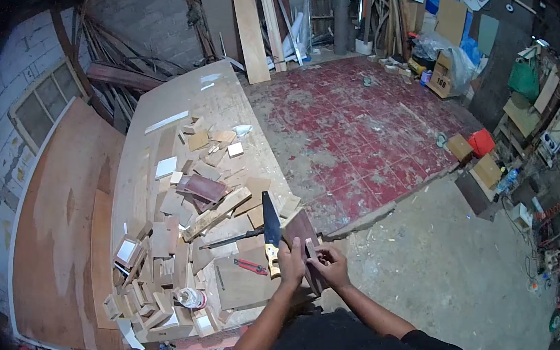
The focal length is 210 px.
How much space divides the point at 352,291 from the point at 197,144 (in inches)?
47.48

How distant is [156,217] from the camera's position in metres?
0.970

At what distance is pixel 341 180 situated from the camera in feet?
5.636

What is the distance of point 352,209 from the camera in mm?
1554

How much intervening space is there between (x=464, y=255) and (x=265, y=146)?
1968 millimetres

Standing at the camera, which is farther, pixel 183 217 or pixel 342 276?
pixel 183 217

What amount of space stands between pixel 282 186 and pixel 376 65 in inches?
115.94

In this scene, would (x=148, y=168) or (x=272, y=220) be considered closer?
(x=272, y=220)

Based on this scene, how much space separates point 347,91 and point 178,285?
8.634ft

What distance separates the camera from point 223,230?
935 mm

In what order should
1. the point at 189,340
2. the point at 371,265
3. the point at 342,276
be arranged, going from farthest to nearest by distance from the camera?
the point at 371,265 > the point at 189,340 > the point at 342,276

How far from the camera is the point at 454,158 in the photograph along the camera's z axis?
174.2 cm

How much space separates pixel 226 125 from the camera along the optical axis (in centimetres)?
136.8

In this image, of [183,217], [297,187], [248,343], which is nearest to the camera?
[248,343]

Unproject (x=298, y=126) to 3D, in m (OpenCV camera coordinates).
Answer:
(0.195, -0.513, 2.198)

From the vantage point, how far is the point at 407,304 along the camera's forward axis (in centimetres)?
115.3

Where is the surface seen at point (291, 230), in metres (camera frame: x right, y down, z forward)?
(0.027, 0.141, 0.525)

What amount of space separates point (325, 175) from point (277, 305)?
1.430m

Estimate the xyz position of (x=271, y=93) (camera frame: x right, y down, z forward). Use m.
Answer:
(-0.129, -1.072, 2.643)

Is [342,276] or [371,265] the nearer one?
[342,276]

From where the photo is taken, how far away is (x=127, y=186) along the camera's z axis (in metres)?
1.149

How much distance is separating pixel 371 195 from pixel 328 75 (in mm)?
1988

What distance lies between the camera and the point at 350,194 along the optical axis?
1.639m
